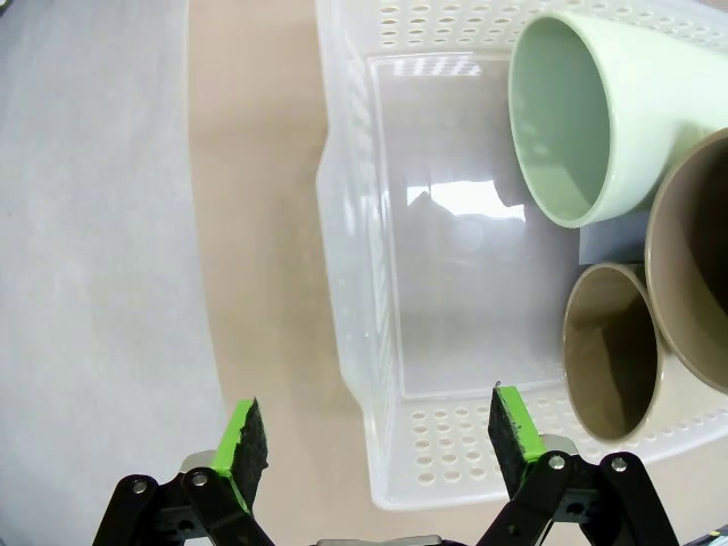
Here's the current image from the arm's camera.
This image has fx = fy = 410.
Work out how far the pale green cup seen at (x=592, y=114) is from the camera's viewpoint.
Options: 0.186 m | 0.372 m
0.186 m
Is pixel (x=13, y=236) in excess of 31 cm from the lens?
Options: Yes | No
Yes
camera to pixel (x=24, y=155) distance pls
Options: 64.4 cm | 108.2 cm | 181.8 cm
64.4 cm
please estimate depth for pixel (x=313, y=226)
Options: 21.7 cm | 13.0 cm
21.7 cm
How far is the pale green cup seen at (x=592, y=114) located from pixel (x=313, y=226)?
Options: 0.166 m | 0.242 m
0.166 m
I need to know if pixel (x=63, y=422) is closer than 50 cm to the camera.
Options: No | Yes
No
